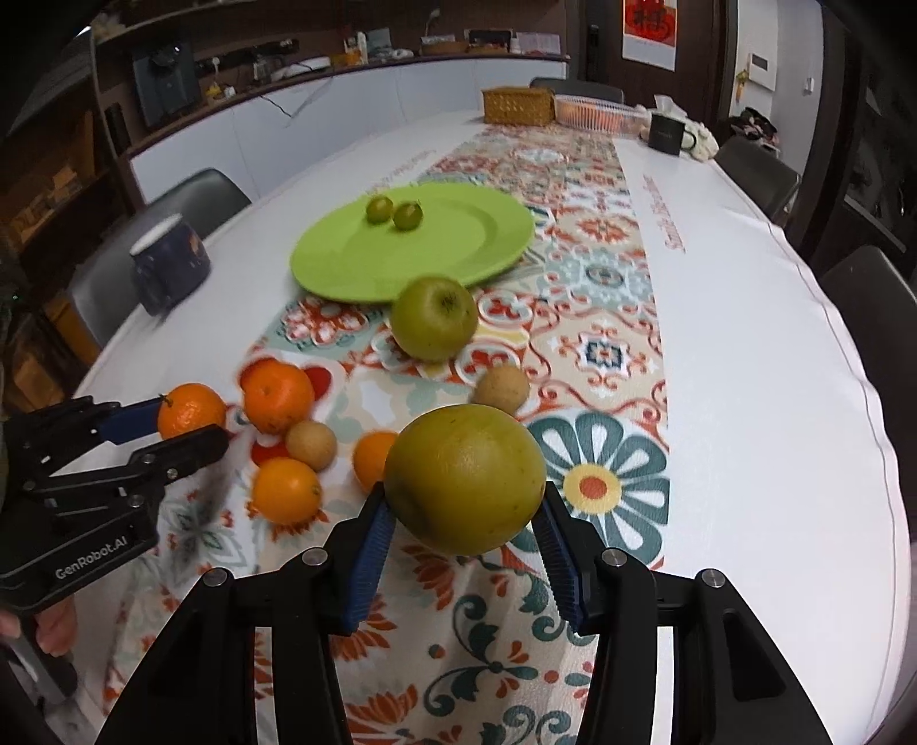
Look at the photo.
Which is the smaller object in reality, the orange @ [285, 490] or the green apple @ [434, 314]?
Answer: The orange.
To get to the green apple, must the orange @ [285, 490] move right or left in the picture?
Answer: Right.
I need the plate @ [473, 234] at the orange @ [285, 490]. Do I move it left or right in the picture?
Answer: Left.
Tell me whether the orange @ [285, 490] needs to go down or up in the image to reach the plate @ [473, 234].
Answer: Up.
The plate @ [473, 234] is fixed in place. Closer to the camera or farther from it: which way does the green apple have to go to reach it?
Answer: Farther.
